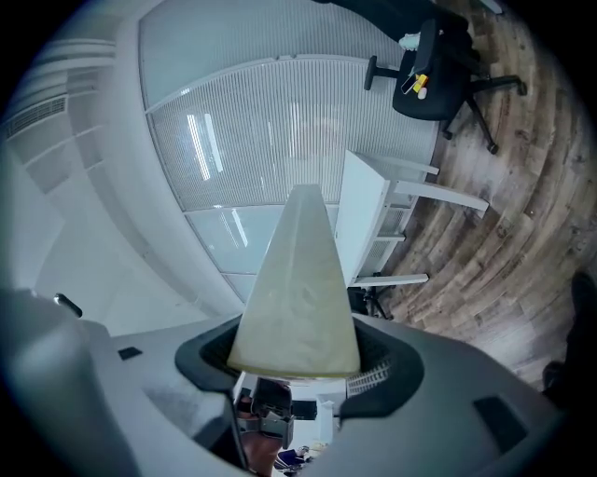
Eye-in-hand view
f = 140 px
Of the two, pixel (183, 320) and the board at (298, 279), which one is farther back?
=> pixel (183, 320)
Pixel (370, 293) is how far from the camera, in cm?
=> 149.8 cm
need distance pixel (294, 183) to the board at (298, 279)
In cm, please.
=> 104.2 cm
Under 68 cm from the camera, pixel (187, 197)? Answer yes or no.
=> no
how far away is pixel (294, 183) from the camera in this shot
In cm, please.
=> 103.8 cm
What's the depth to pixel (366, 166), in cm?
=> 53.1 cm
